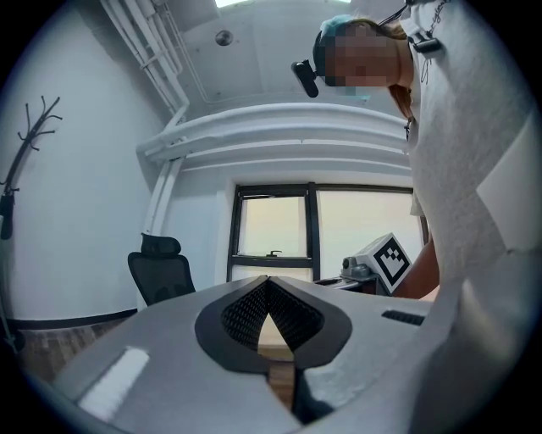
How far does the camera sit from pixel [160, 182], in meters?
1.177 meters
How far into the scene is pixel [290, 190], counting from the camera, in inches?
58.5 inches
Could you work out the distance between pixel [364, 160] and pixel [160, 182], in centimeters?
232.8 centimeters
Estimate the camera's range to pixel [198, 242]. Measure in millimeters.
1140 millimeters
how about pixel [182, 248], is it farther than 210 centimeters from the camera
no
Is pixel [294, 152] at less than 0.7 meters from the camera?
no
